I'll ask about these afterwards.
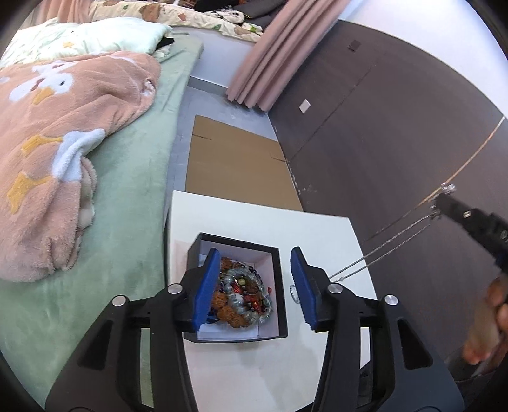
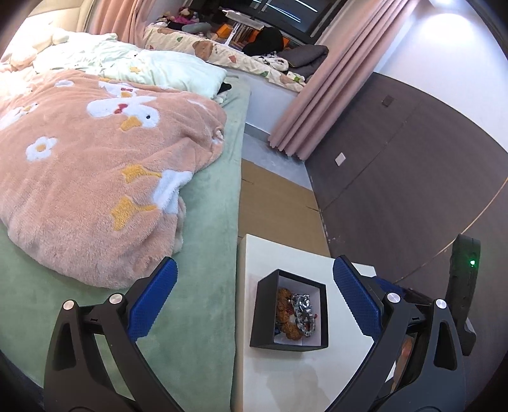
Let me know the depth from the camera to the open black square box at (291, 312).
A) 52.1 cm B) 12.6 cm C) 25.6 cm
C
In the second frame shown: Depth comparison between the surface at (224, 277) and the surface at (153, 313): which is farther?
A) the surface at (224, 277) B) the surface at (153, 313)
A
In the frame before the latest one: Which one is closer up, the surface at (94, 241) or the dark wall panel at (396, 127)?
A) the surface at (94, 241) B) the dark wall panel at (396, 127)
A
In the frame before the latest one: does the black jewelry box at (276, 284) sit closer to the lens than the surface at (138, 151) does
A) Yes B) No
A
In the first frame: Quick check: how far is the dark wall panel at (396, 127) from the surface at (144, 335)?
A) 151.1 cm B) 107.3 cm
B
